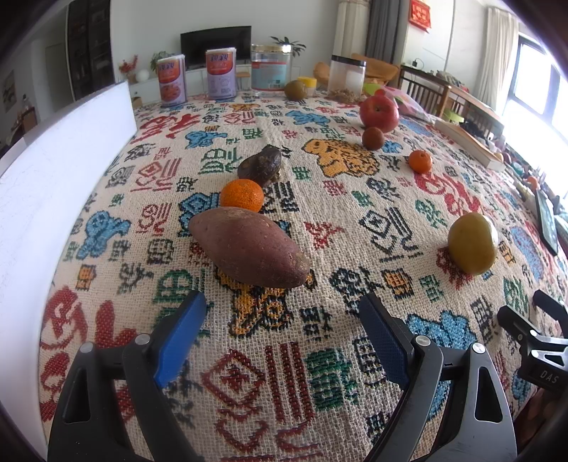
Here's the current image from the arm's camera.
1. Camera-to-pixel (x=152, y=202) range? I need it in cm. Reply in plain English.
I'd estimate 17.2 centimetres.
2. Of pixel (x=224, y=238) and pixel (x=309, y=49), which is a longer way from the camera? Reply in plain English.
That's pixel (x=309, y=49).
3. Which would the camera see as farther away: pixel (x=178, y=232) or pixel (x=128, y=297)? Reply in plain English.
Pixel (x=178, y=232), I'd say.
